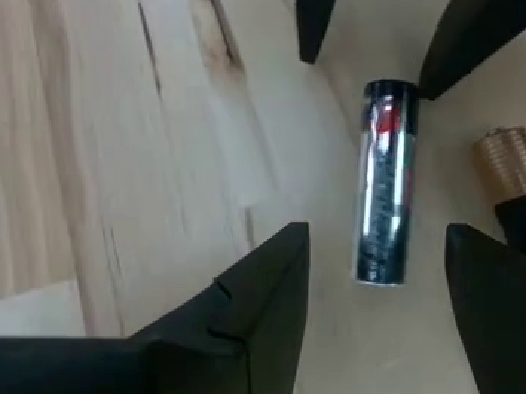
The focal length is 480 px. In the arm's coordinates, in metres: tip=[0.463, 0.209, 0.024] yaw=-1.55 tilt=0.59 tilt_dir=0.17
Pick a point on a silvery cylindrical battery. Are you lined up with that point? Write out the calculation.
Silvery cylindrical battery: pixel (390, 115)
Going straight down, the gripper lands at: (377, 241)
Gap right in the picture ≈ 0.004 m
Gap up in the picture ≈ 0.030 m
Picture right, in the arm's axes = (cos(yaw), sin(yaw)) = (cos(-1.55), sin(-1.55)) = (0.021, -1.000)
Picture up, in the arm's axes = (-sin(yaw), cos(yaw)) = (1.000, 0.021)
Move = gap right · picture right + gap up · picture up = 0.004 · (0.021, -1.000) + 0.030 · (1.000, 0.021) = (0.030, -0.003) m
Target = tip + move = (0.463, 0.209) + (0.030, -0.003) = (0.493, 0.206) m
Length of the move = √(0.030² + (-0.003)²) = 0.030 m
Lined up (within 0.02 m)? 0.030 ≥ 0.02, so no
